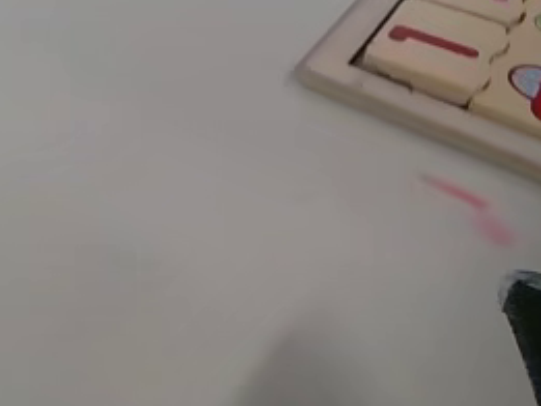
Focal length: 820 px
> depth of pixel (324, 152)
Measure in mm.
174 millimeters
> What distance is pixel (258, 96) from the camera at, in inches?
7.2 inches
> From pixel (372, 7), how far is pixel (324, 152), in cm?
6.2 centimeters
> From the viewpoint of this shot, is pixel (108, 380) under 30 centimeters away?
yes
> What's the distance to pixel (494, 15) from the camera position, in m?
0.221 meters
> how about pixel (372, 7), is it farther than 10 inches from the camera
no
